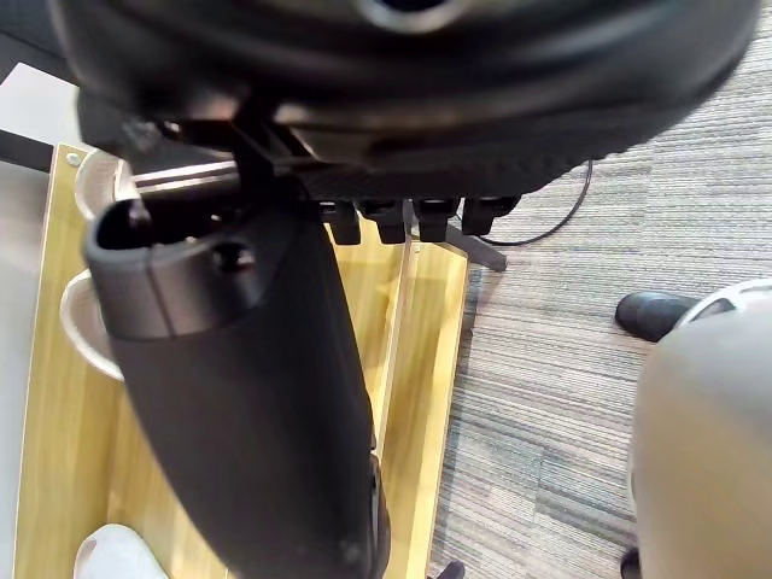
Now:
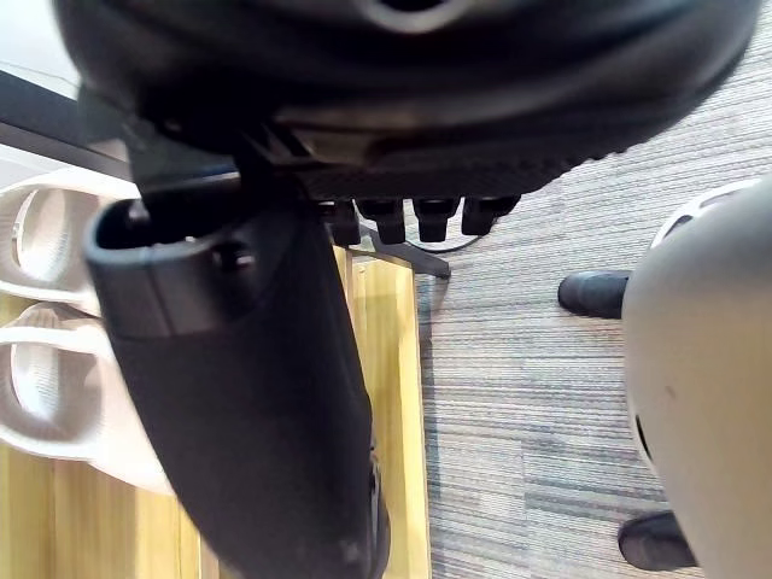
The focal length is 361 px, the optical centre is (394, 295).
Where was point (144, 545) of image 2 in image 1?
hidden
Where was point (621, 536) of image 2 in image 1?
[626, 561]
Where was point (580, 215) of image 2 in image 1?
[660, 231]
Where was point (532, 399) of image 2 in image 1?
[564, 410]
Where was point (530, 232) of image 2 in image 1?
[600, 239]
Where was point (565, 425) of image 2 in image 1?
[592, 442]
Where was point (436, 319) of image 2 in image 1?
[481, 310]
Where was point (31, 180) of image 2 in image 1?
hidden
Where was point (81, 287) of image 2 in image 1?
hidden
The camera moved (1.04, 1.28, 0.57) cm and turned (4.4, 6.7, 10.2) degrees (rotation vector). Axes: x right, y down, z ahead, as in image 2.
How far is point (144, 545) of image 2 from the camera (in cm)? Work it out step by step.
Match in image 1: hidden, so can't triangulate
Depth ≈ 23.7 cm
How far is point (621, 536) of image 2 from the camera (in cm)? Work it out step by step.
Match in image 1: (626, 561)
Lens distortion: small
Without the rotation = (626, 561) rotated by (-4.4, -6.7, -10.2) degrees = (625, 542)
Shift in y = 542 − 536 = 6 px, too small to triangulate
Depth ≈ 48.0 cm
